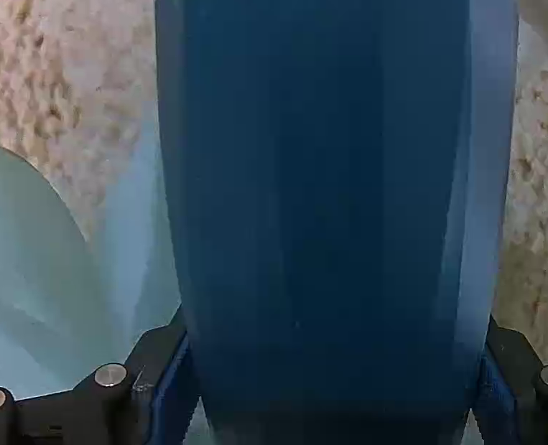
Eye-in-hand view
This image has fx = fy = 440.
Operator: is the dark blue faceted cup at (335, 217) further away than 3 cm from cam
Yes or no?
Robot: yes
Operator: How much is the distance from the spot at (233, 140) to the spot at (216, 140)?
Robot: 0.3 cm
